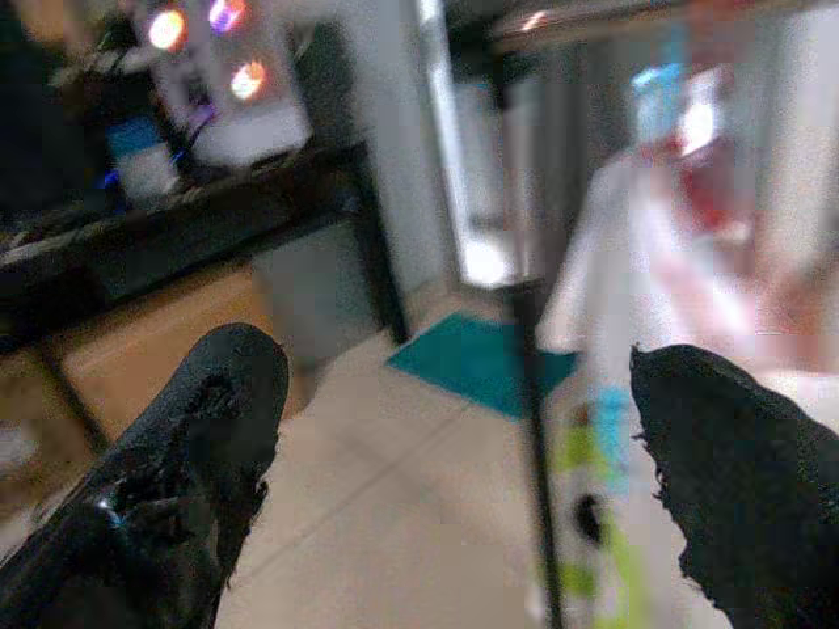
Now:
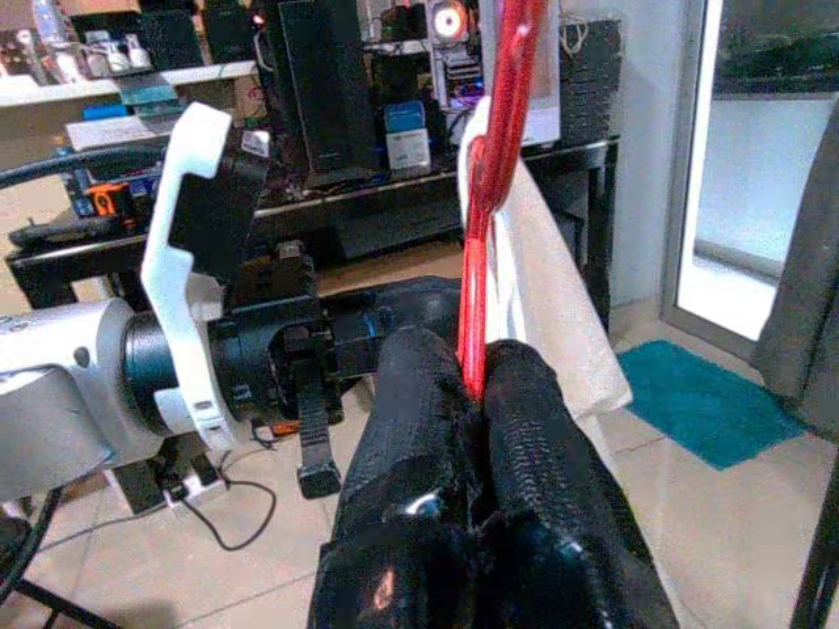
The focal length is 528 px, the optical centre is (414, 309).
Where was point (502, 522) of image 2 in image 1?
on the gripper
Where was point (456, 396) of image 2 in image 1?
on the gripper
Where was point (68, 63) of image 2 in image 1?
out of view
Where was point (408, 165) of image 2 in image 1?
[152, 189]
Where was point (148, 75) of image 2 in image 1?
out of view
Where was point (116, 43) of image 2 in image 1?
out of view
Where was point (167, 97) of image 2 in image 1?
out of view
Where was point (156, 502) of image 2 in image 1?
out of view
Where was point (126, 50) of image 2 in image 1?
out of view
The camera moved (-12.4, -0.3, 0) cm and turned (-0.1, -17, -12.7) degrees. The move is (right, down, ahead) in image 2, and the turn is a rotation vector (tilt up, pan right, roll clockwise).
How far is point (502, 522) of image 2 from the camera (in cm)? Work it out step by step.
Same point in image 1: it moves with the camera, so can't triangulate
Depth ≈ 6.0 cm
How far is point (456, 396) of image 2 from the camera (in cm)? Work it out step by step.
Same point in image 1: it moves with the camera, so can't triangulate
Depth ≈ 7.4 cm
